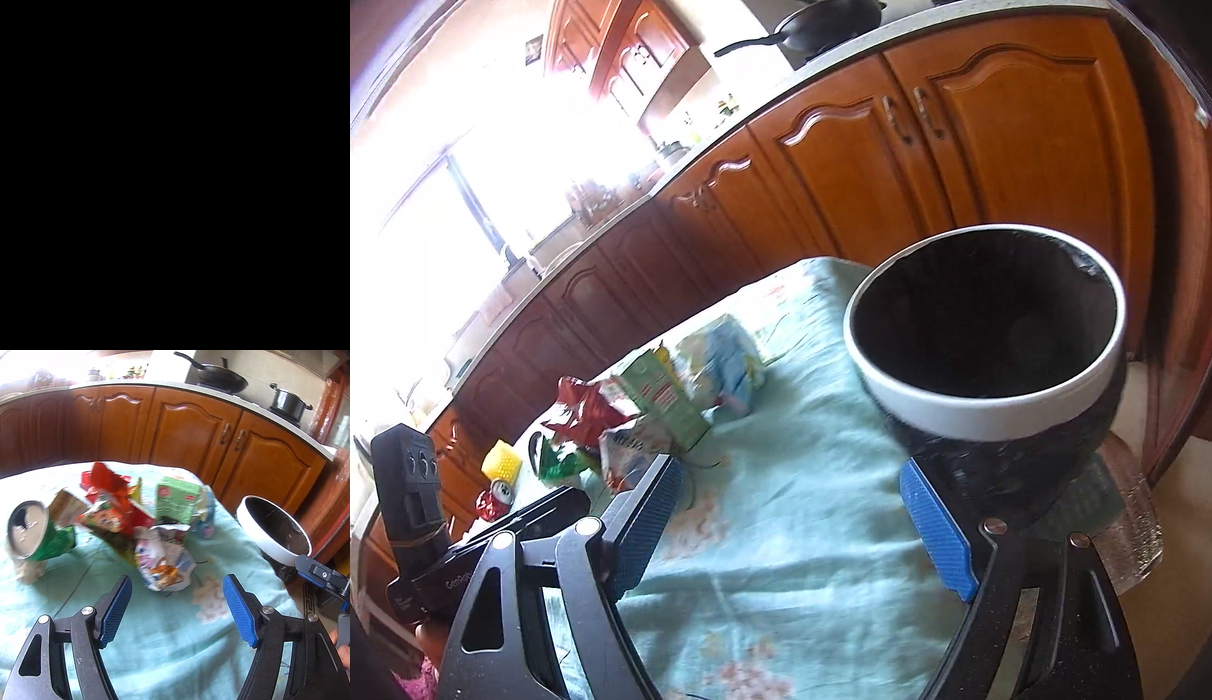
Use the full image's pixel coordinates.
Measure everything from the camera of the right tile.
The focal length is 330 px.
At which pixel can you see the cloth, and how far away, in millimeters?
(781, 485), 187 millimeters

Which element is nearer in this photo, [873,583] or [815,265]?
[873,583]

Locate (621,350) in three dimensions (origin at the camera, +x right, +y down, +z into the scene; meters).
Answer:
(-0.807, -0.093, 1.467)

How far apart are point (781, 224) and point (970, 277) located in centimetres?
83.4

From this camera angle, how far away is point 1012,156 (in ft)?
1.306

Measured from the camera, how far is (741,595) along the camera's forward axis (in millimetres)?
143

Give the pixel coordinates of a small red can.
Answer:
(494, 498)

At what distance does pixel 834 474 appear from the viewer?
17.5cm

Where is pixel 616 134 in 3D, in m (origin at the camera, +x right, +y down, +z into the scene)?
(-1.114, -1.532, 1.530)

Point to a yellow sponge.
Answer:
(501, 462)

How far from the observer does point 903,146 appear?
1.754 feet

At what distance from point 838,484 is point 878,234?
2.486 ft

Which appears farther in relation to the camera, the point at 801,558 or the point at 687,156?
the point at 687,156

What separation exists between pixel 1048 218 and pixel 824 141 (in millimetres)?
525

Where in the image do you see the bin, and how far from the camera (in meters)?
[987,404], 0.131 meters

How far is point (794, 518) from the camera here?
0.164m

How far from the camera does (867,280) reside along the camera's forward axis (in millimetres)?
257

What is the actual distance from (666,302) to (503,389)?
954 mm

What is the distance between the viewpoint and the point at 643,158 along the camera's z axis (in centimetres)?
156.0

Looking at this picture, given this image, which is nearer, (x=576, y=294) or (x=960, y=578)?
(x=960, y=578)

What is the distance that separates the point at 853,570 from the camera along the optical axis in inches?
5.04
